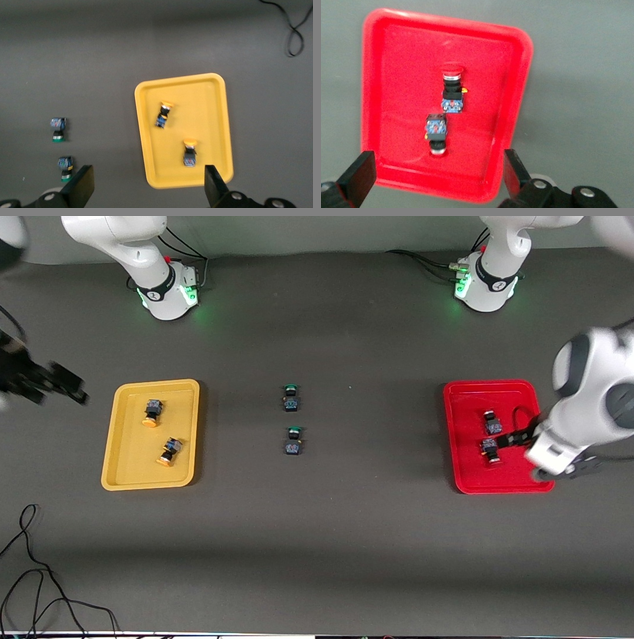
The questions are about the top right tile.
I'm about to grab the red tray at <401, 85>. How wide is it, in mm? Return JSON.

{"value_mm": 267}

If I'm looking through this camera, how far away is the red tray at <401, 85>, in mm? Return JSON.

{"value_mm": 386}

